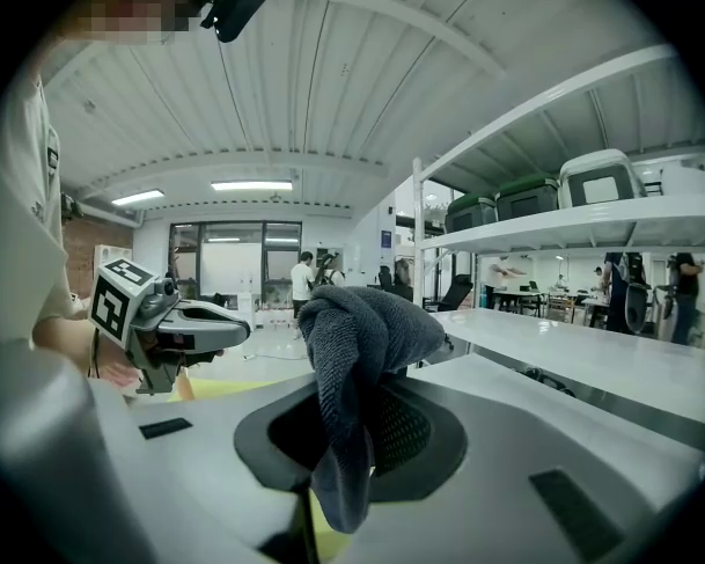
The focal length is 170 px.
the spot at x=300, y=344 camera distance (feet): 9.7
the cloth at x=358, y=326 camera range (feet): 0.3
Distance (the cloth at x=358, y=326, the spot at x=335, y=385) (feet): 0.1
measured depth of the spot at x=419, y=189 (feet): 3.2
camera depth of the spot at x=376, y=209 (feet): 14.3
